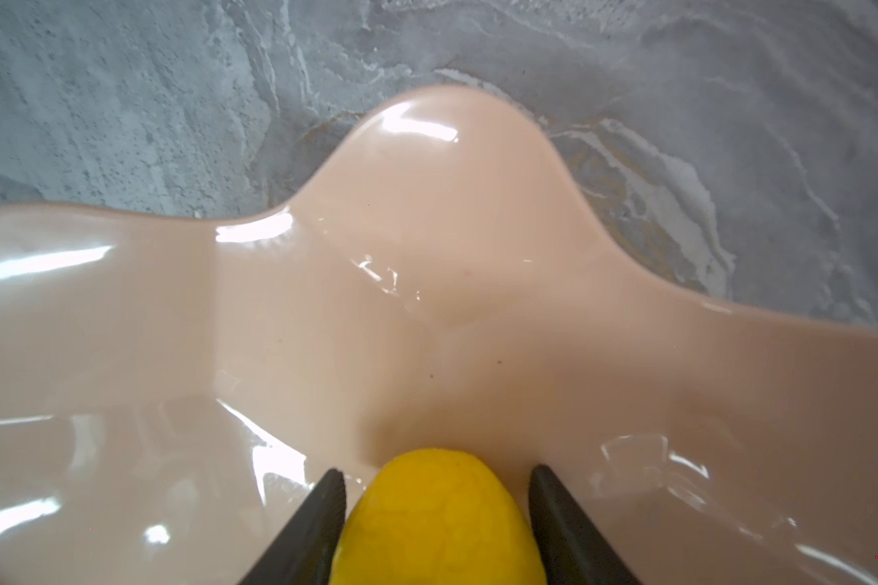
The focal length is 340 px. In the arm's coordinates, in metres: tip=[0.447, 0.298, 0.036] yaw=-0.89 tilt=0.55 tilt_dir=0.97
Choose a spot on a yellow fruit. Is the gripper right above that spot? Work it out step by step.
Yellow fruit: pixel (436, 535)
Where the gripper would land: (432, 486)
Gap right in the image ≈ 0.005 m
Gap up in the image ≈ 0.001 m
Image right, in the arm's axes = (cos(yaw), sin(yaw)) = (cos(-0.89), sin(-0.89)) = (0.629, -0.777)
Image up, in the arm's axes = (-sin(yaw), cos(yaw)) = (0.777, 0.629)
Move = gap right × image right + gap up × image up = 0.005 × (0.629, -0.777) + 0.001 × (0.777, 0.629) = (0.004, -0.003) m
New position = tip + move = (0.447, 0.298) + (0.004, -0.003) = (0.451, 0.295) m
Distance to move = √(0.004² + (-0.003)²) = 0.005 m
Lined up (within 0.02 m)? 0.005 < 0.02, so yes
